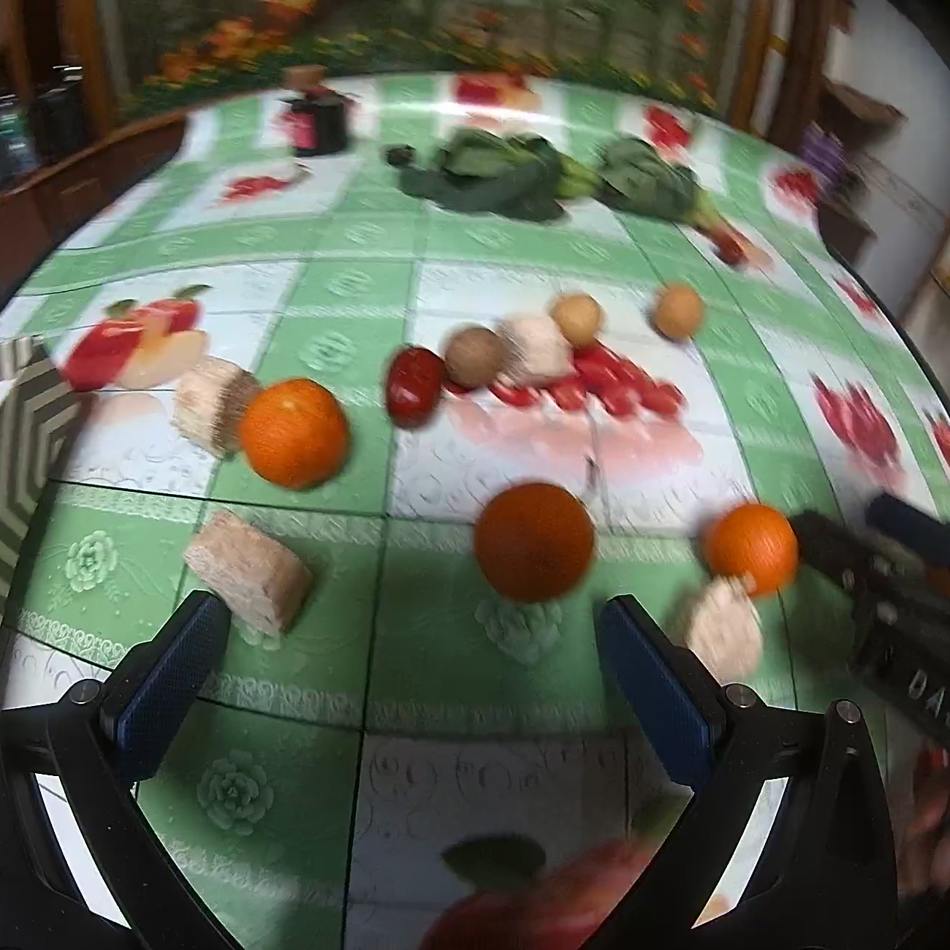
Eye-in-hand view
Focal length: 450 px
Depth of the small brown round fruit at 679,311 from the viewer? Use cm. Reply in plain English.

It's 16.3 cm away.

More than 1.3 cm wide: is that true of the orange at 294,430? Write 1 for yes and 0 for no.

1

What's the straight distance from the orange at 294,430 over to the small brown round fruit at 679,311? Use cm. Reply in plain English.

About 16.6 cm apart.

